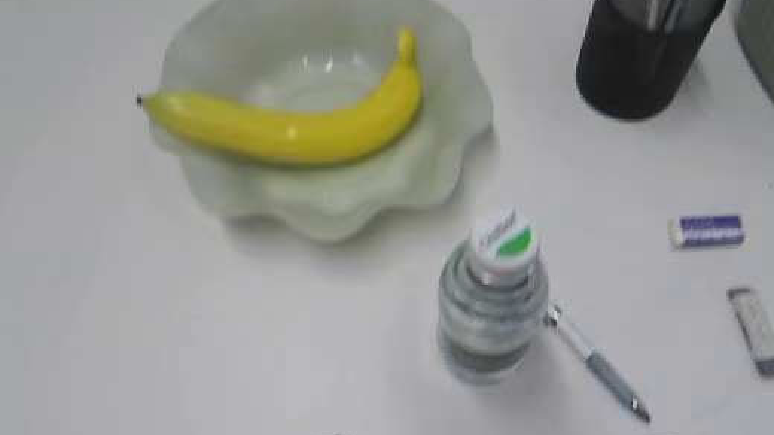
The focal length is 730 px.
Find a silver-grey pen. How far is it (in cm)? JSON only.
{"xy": [557, 322], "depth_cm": 48.3}
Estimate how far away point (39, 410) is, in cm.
44.9
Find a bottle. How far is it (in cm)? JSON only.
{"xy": [494, 282], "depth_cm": 32.7}
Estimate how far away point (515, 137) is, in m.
0.532
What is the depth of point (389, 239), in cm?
50.0
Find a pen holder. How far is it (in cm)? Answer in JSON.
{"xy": [633, 66], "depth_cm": 48.9}
